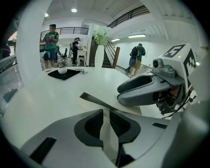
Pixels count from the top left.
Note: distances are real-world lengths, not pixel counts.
Let me check the distance from the spot at pixel (147,75) to the spot at pixel (83,54). Answer: 2.59 m
Out of the spot at pixel (131,94) and the spot at pixel (147,75), which is closer in? Answer: The spot at pixel (131,94)
Tell me which of the spot at pixel (83,54) and the spot at pixel (129,68) is more distant from the lens. Answer: The spot at pixel (129,68)
What's the camera's distance to the spot at pixel (143,62)? Answer: 2.20 m
Camera distance of the spot at pixel (114,63)? Answer: 2.63 m
From where this photo was taken, how far away is the spot at pixel (81,69)? Answer: 0.38 m
